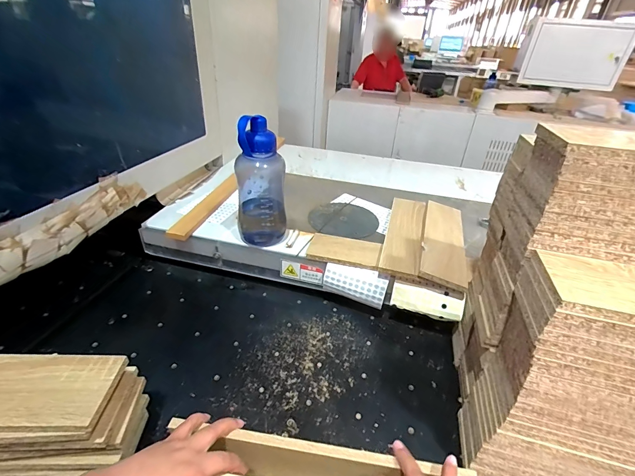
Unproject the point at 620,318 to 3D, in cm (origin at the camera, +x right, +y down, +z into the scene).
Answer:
(28.3, 7.5, 30.5)

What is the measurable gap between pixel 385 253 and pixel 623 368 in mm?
403

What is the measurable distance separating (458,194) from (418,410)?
2.343 feet

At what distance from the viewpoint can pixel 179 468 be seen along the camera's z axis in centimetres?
34.3

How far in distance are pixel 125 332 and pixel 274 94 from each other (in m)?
1.129

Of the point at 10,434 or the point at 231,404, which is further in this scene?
the point at 231,404

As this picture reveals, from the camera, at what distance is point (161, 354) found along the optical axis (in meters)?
0.614

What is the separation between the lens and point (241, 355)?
0.614 metres

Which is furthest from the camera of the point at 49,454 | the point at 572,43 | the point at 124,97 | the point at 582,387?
the point at 572,43

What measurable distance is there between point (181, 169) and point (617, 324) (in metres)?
0.988

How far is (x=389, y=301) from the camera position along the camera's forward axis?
670mm

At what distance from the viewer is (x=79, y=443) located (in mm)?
373

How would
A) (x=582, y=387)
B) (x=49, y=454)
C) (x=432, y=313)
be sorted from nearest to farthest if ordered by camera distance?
(x=582, y=387), (x=49, y=454), (x=432, y=313)

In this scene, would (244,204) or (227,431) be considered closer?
(227,431)

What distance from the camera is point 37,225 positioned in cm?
57.8

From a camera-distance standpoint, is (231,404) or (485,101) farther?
(485,101)

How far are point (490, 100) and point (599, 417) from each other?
232.4 cm

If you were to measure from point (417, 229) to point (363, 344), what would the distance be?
306mm

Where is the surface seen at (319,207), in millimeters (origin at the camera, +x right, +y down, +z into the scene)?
(6, -85, 899)

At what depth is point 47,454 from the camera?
0.392 meters

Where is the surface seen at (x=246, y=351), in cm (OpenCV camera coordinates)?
(-13.6, 21.6, 62.3)

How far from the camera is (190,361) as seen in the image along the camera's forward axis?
602mm

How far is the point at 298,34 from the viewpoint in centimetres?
201.1
